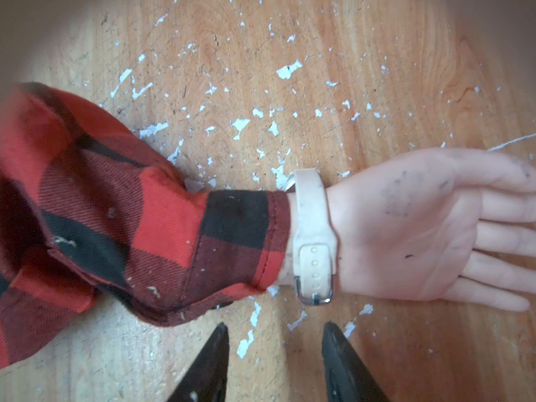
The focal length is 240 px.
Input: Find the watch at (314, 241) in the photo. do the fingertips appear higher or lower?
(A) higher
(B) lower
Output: B
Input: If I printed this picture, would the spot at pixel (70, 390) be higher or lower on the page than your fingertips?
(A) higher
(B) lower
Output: B
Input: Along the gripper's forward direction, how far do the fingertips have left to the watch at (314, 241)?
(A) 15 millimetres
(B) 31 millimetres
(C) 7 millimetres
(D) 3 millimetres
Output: B
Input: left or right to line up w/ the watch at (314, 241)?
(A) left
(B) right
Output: B
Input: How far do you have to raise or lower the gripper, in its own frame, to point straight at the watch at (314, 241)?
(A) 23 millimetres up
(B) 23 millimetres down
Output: A
